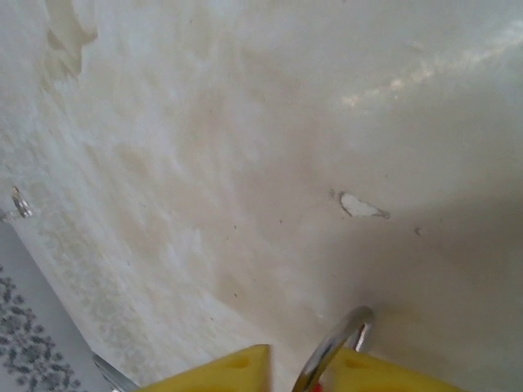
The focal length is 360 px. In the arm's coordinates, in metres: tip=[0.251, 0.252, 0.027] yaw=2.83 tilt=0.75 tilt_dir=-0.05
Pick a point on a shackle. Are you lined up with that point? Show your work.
Shackle: pixel (323, 355)
Spot straight below the gripper: (337, 322)
Error right in the image ≈ 0.007 m (as if seen from straight overhead; perspective puts the point's pixel left of the landing spot)
Error up in the image ≈ 0.010 m (as if seen from straight overhead; perspective puts the point's pixel below the landing spot)
Image right, in the arm's axes = (cos(yaw), sin(yaw)) = (cos(2.83), sin(2.83)) = (-0.952, 0.307)
Image up, in the arm's axes = (-sin(yaw), cos(yaw)) = (-0.307, -0.952)
Move = error right × image right + error up × image up = 0.007 × (-0.952, 0.307) + 0.010 × (-0.307, -0.952) = (-0.010, -0.007) m
New position = tip + move = (0.251, 0.252) + (-0.010, -0.007) = (0.241, 0.245) m
Distance to move = √((-0.010)² + (-0.007)²) = 0.012 m
Lined up (within 0.02 m)? 0.012 < 0.02, so yes
